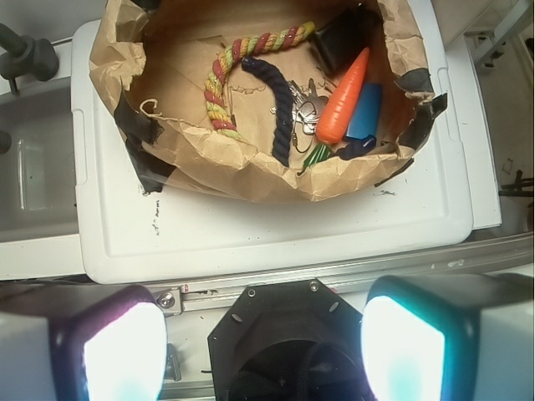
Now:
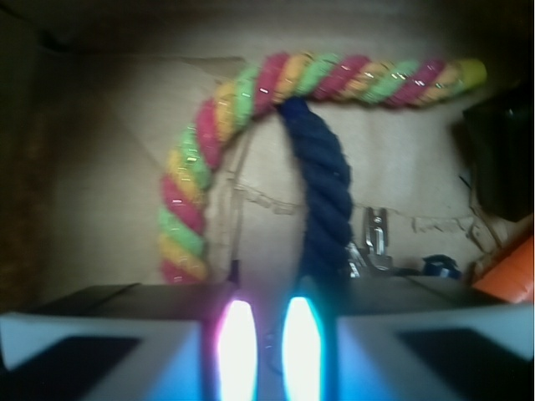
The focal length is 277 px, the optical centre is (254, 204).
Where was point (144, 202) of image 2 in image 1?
[188, 100]
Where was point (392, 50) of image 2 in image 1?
[279, 24]
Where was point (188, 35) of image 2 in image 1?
[198, 30]
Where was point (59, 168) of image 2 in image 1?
[147, 92]
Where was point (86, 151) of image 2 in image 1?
[159, 83]
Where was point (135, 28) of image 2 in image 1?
[176, 29]
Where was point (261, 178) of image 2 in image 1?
[237, 82]
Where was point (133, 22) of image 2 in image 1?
[175, 27]
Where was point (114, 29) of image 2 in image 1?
[167, 30]
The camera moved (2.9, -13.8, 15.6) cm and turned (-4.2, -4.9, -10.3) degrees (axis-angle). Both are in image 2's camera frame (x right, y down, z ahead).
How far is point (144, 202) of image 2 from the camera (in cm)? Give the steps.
Match in image 1: (188, 100)
Lens distortion: small
Without the rotation = (188, 100) rotated by (4.2, 4.9, 10.3) degrees = (232, 70)
Disparity in y = 70 - 202 = -132 px
Pixels from centre = 70 - 204 = -134 px
Depth = (focal length · move down - pixels from centre · move ahead) / disparity = (277 · (-13.8) - (-134) · 15.6) / (-132) = (-3822.6 - (-2090.4)) / (-132) = -1732.2 / (-132) = 13.1 cm
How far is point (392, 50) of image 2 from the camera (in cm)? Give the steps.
Match in image 1: (279, 24)
Lens distortion: too large to triangulate
Estimated depth ≈ 11.0 cm
